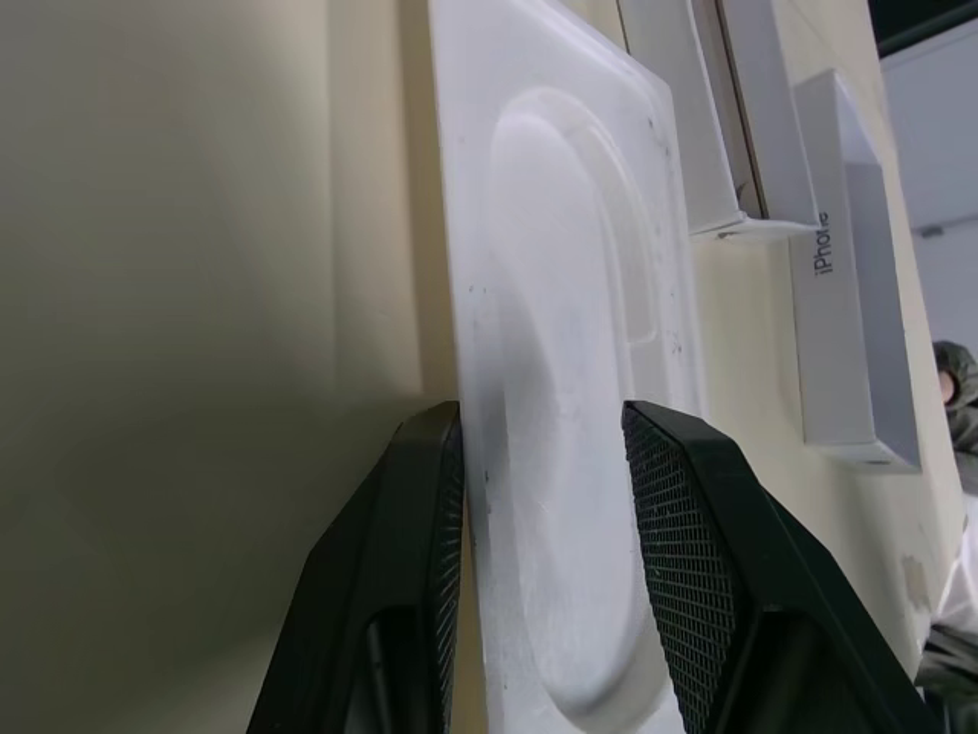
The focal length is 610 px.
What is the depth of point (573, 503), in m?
0.134
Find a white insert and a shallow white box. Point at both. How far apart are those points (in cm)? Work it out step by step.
White insert: pixel (566, 213), depth ≈ 15.5 cm
Shallow white box: pixel (858, 398), depth ≈ 28.7 cm
Gap across the image ≈ 16.7 cm
Depth gap = 28.7 − 15.5 = 13.2 cm
Total distance = √(gap across the image² + depth gap²) = √(16.7² + 13.2²) = 21.3 cm
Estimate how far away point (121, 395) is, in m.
0.074
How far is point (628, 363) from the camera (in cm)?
16.0
